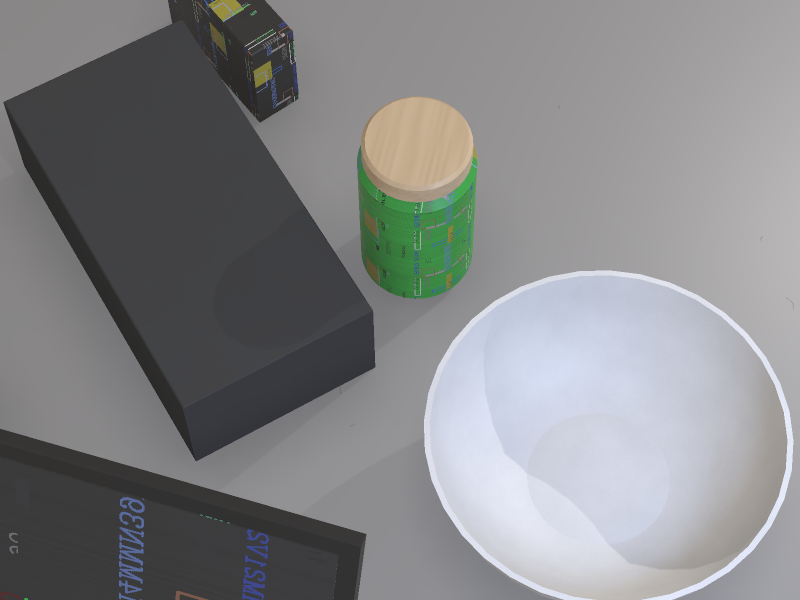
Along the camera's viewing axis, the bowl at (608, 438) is 1.048 meters out.
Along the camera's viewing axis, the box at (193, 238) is 1.035 meters out.
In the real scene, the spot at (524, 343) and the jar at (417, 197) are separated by 0.107 meters, point to point.
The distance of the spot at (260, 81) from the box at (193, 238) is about 0.127 meters.
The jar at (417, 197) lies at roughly 0.997 meters from the camera.
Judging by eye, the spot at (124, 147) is 1.062 meters from the camera.
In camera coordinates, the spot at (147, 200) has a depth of 1.046 meters.
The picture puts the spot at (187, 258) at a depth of 1.029 meters.
